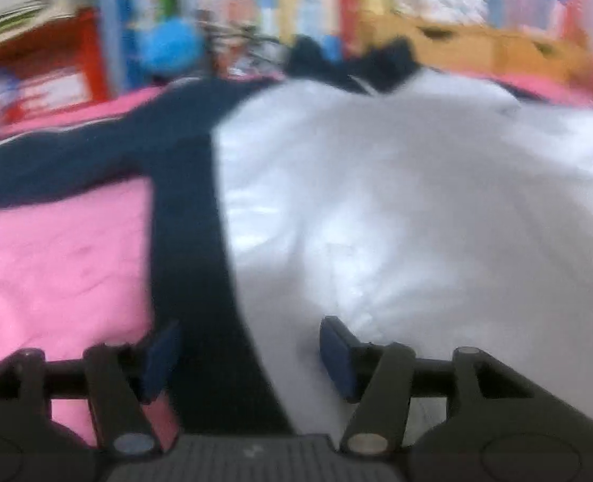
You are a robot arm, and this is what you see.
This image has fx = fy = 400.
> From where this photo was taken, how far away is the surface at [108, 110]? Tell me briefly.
0.430 metres.
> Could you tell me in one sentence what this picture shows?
A grey and dark navy garment is spread out on a pink surface in front of a gripper, with a blurry, colourful row of things behind it.
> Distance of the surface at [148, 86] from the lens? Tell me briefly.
Its depth is about 0.481 metres.
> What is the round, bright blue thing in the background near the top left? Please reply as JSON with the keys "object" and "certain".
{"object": "a blurry, round, bright blue thing, possibly a ball", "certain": false}
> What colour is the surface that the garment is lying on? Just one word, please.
Pink
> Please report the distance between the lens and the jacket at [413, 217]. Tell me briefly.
The depth is 0.226 metres.
